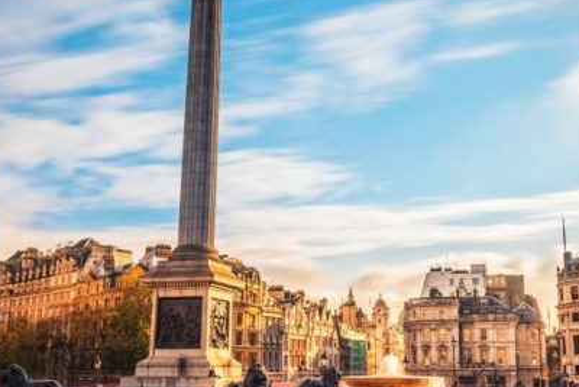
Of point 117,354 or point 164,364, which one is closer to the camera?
point 164,364

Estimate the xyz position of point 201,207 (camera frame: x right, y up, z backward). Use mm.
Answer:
(-4779, -832, -38850)

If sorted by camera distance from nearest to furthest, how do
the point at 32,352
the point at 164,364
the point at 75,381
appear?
the point at 164,364 < the point at 75,381 < the point at 32,352

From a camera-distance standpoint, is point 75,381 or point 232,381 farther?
point 75,381

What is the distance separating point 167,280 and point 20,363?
49.4 m

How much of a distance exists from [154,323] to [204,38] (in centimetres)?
1680

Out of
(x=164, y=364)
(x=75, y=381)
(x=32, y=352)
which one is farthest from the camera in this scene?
(x=32, y=352)

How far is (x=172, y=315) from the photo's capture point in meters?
35.7

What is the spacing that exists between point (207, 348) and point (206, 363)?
2.66 ft

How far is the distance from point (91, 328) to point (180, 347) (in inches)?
1924

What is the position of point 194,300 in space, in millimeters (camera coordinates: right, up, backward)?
(-4753, -5469, -35503)

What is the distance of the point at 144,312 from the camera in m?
67.1

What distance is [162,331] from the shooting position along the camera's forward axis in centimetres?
3575

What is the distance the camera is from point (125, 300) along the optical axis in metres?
71.1

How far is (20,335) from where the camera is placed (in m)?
82.8

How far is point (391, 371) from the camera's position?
86.6ft

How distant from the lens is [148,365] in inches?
1373

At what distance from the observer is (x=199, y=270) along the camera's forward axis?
36035 millimetres

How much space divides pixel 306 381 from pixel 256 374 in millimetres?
9902

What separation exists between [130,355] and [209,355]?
107 ft

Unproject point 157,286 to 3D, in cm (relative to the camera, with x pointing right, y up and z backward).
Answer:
(-673, -479, -3610)

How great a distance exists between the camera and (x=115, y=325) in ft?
226

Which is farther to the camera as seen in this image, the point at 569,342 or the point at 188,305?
the point at 569,342
